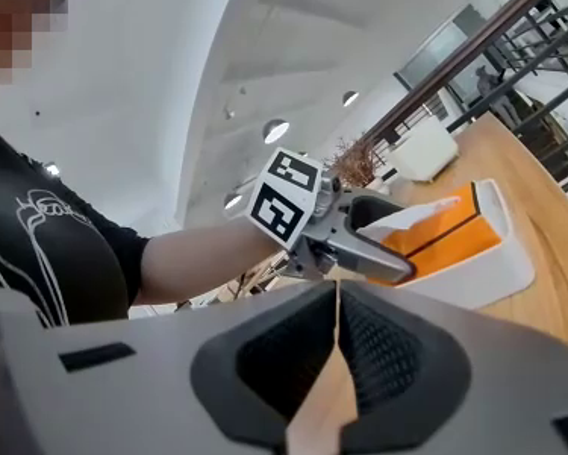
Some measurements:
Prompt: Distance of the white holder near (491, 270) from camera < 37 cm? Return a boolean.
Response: true

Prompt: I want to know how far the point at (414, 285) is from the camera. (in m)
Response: It's about 0.206 m away.

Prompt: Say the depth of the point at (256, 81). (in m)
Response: 4.561 m from the camera.

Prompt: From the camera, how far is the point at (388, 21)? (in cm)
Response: Close to 455.2 cm.

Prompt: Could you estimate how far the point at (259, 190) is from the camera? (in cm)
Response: The camera is 24.4 cm from the point at (259, 190).

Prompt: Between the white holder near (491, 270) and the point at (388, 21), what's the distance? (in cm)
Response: Just about 801.1 cm.

